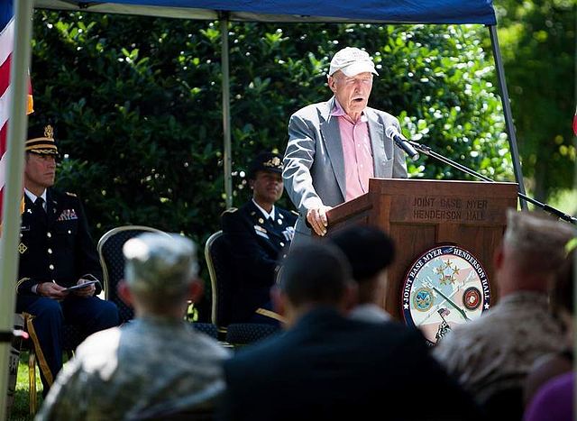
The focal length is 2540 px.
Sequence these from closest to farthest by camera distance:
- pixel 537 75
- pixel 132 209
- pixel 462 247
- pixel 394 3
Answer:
1. pixel 462 247
2. pixel 394 3
3. pixel 132 209
4. pixel 537 75

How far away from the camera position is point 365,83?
42.1 ft

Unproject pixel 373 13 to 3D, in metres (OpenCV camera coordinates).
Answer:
(0.48, -1.11, 14.39)

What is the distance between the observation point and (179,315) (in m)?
6.60

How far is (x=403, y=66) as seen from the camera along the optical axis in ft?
64.8

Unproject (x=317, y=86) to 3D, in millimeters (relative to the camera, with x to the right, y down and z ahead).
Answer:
(225, -948, 19500)

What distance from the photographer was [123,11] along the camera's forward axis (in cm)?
1697

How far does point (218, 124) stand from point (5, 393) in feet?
37.2

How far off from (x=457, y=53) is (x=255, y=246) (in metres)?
4.50

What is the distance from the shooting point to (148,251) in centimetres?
651

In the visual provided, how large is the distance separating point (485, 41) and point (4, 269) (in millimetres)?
27019

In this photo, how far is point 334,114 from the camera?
12.8 meters

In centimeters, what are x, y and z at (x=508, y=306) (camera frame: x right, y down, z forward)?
(60, 26, 694)

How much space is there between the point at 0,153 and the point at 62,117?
5.81 m

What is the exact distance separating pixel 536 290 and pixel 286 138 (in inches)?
491

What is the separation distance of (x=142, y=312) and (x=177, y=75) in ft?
43.0

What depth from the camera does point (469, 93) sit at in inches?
783

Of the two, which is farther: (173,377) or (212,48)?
(212,48)

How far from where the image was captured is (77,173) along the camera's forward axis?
18828 mm

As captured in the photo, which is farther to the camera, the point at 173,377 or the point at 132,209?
the point at 132,209

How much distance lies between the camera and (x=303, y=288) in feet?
20.2

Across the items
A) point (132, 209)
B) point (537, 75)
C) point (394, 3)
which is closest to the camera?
point (394, 3)

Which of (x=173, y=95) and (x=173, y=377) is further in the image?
(x=173, y=95)
